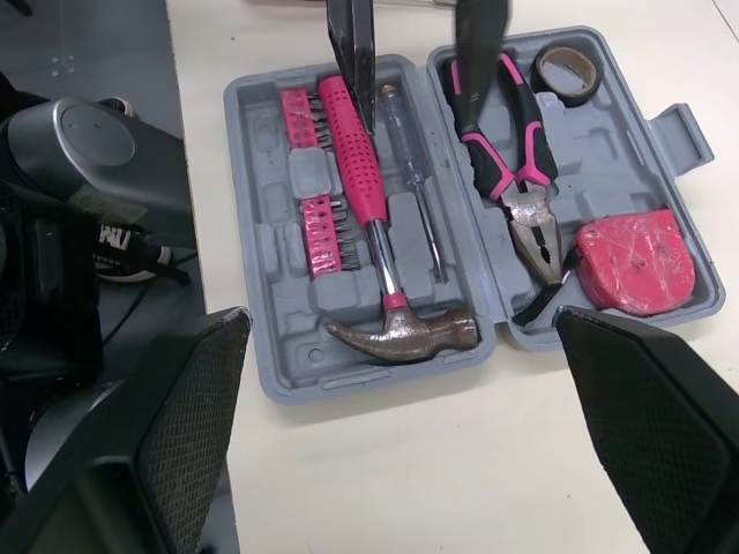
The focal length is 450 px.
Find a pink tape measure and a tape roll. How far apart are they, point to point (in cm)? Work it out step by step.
Pink tape measure: at (633, 263), depth ≈ 23.6 cm
Tape roll: at (567, 72), depth ≈ 29.0 cm
Offset across the image ≈ 12.7 cm
Depth offset = 29.0 - 23.6 = 5.4 cm
Total distance = √(offset across the image² + depth offset²) = √(12.7² + 5.4²) = 13.8 cm
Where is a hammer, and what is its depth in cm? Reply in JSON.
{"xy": [371, 218], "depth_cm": 24.8}
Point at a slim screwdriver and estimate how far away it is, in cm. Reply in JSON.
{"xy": [412, 186], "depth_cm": 26.0}
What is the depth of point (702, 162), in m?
0.24
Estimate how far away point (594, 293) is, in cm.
24.0
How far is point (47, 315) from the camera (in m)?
0.27
